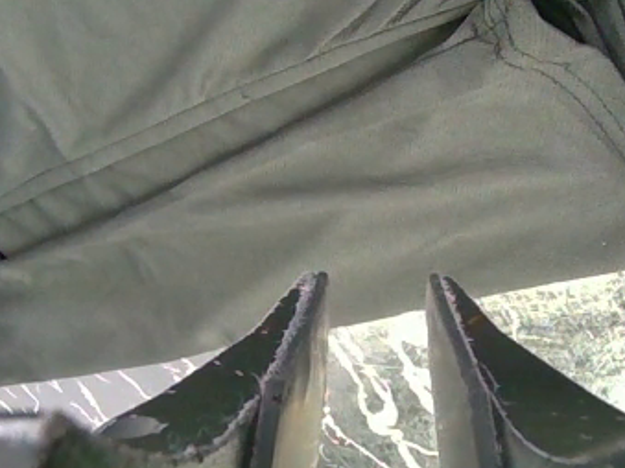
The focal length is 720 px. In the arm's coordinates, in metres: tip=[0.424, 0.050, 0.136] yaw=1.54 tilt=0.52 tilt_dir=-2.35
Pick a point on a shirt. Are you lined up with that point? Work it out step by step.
Shirt: pixel (305, 58)
Spot straight below the gripper: (515, 84)
Gap right in the image ≈ -0.081 m
Gap up in the image ≈ -0.001 m
Image right, in the arm's axes = (cos(yaw), sin(yaw)) = (cos(1.54), sin(1.54)) = (0.031, 1.000)
Image up, in the arm's axes = (-sin(yaw), cos(yaw)) = (-1.000, 0.031)
Move = gap right × image right + gap up × image up = -0.081 × (0.031, 1.000) + (-0.001) × (-1.000, 0.031) = (-0.002, -0.081) m
New position = tip + move = (0.424, 0.050) + (-0.002, -0.081) = (0.422, -0.031) m
Distance to move = √((-0.002)² + (-0.081)²) = 0.081 m
Lined up (within 0.02 m)? 0.081 ≥ 0.02, so no
